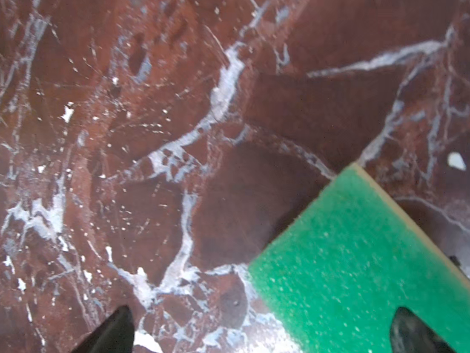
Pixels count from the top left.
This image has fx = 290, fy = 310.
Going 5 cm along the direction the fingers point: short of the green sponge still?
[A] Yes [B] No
B
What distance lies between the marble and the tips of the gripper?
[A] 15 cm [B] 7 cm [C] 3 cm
A
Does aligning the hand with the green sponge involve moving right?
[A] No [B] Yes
B
